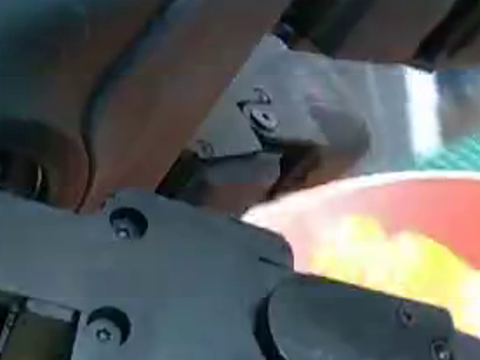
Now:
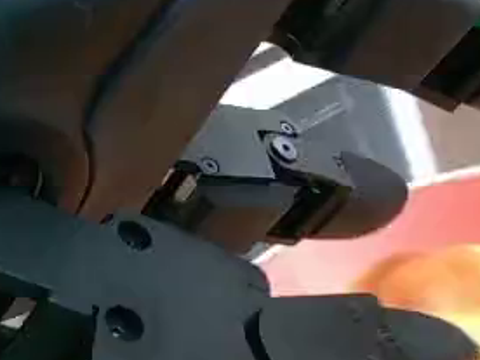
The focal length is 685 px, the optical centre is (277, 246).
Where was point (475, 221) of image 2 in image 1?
[459, 219]
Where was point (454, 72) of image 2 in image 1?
moved
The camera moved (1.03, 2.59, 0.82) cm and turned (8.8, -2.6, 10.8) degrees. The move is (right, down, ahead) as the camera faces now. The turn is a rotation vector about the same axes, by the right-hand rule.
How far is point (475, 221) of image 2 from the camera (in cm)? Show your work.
Match in image 1: (459, 219)
Lens distortion: small
Corrected for the turn = (459, 219) rotated by (-8.8, 2.6, -10.8) degrees = (494, 287)
Disparity in y = 287 - 221 = 66 px
Pixels from centre = 287 - 246 = 41 px
Depth = (focal length * move down - pixels from centre * move ahead) / disparity = (685 * 2.59 - 41 * 0.82) / 66 = (1774.15 - 33.62) / 66 = 1740.53 / 66 = 26.4 cm
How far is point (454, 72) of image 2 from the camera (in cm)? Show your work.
Match in image 1: it moved, so can't triangulate
Estimated depth ≈ 12.7 cm
